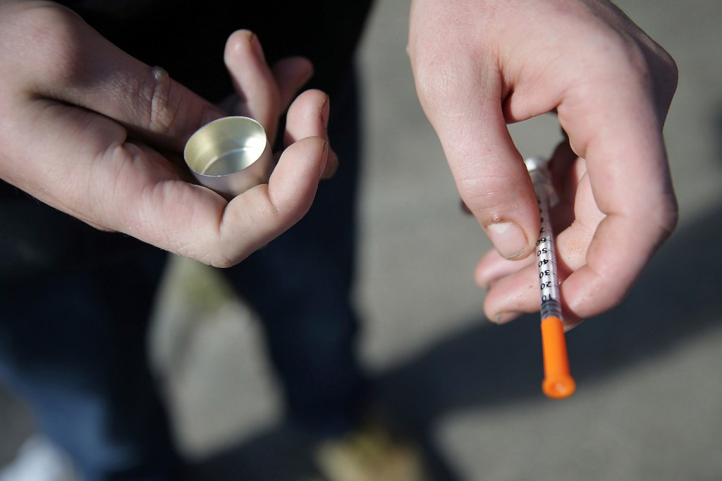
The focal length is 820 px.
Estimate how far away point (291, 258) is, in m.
0.360
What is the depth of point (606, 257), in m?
0.242
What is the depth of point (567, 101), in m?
0.247
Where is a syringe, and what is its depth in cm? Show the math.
Location: (550, 290)
Opposite edges: (537, 157), (559, 398)
Size in the image = sqrt((559 - 537)^2 + (398 - 157)^2) = 242 px
True size: about 7.5 cm
Depth = focal length * true size / size in the image = 820 * 7.5 / 242 = 25.4 cm
